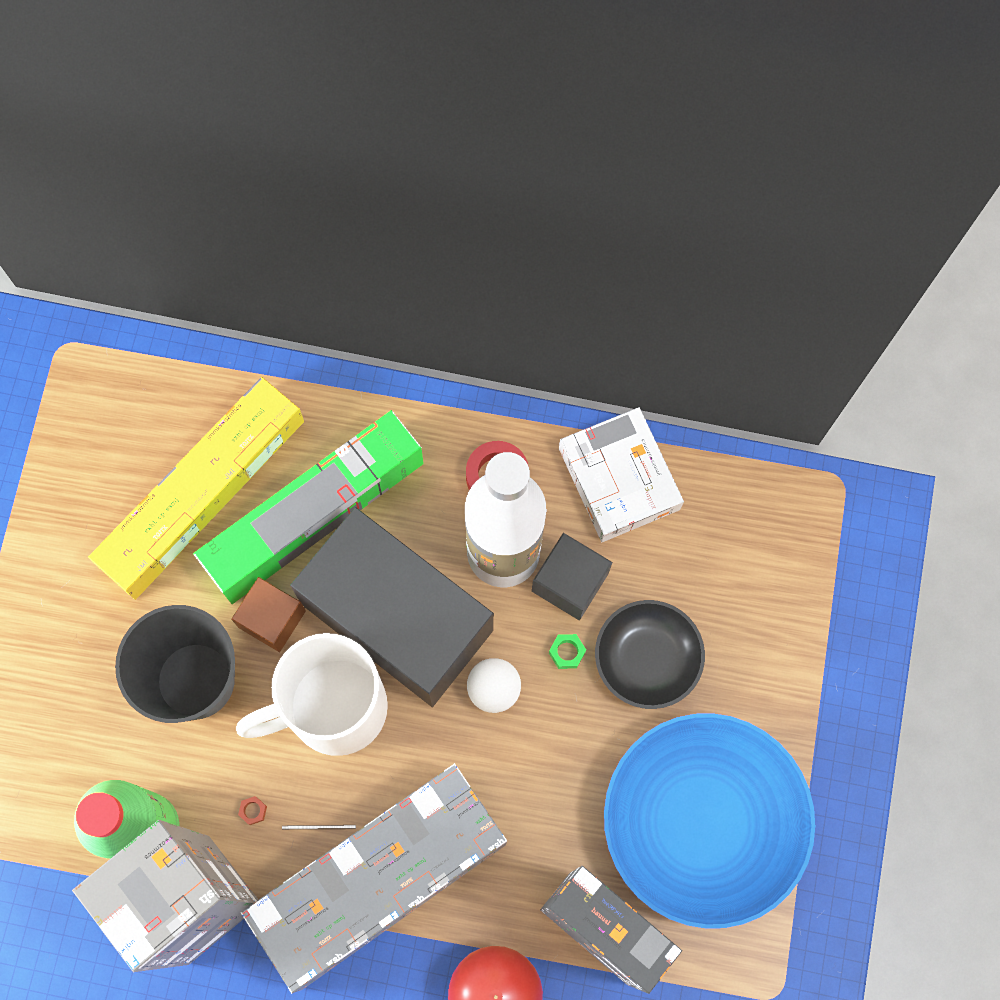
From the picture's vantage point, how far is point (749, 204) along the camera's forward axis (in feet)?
4.777

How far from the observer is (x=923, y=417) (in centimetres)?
206.5

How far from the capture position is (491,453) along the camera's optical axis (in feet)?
4.229

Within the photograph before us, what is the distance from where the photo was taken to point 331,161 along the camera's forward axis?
1548mm

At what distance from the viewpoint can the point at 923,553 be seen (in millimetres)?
1291

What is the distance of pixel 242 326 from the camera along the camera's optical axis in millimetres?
2067

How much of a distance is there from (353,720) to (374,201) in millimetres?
610

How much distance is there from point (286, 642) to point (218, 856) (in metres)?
0.180

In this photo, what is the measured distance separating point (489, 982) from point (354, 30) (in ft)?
2.525

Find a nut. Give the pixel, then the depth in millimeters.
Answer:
[246, 804], 1222 millimeters

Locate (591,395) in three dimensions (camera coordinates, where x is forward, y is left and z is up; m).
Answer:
(2.048, -0.120, 0.137)

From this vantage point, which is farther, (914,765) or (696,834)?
(914,765)

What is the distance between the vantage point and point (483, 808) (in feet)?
3.817

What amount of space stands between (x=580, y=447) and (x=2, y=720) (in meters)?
0.512

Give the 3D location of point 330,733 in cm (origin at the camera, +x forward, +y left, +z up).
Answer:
(124.2, 13.5, -18.5)

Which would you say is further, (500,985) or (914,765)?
(914,765)

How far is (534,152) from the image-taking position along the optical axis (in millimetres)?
1445

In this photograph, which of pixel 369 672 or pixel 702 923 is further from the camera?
pixel 369 672
